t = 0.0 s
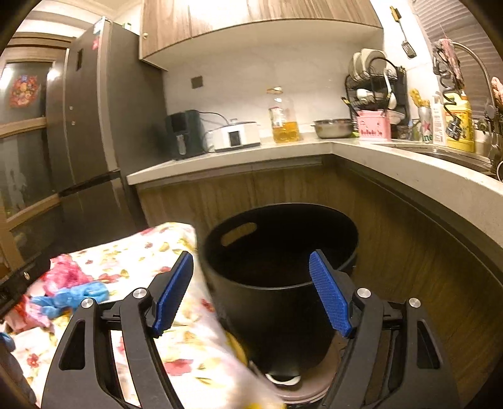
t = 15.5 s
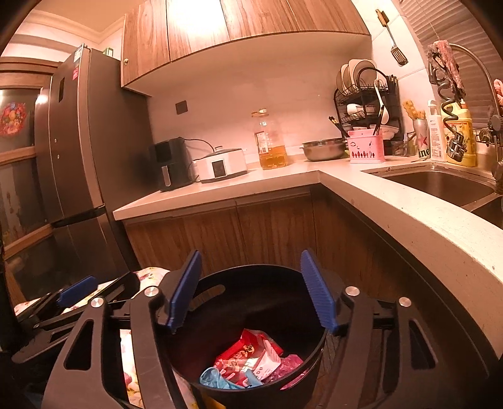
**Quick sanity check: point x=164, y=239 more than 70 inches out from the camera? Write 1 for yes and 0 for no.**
0

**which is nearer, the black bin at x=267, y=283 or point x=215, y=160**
the black bin at x=267, y=283

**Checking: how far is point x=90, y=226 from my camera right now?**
28.5 inches

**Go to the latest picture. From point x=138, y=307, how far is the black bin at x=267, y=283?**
11.2 inches

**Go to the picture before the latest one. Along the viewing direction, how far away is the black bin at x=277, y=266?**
15.4 inches

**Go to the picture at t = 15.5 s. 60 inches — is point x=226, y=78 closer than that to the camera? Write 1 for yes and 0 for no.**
1

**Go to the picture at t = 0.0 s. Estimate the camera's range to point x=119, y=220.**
32.3 inches

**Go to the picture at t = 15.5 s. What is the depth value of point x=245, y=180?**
31.4 inches

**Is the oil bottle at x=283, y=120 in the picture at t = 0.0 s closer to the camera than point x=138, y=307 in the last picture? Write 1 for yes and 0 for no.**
0

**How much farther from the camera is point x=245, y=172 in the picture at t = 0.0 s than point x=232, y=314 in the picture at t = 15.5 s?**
18.8 inches

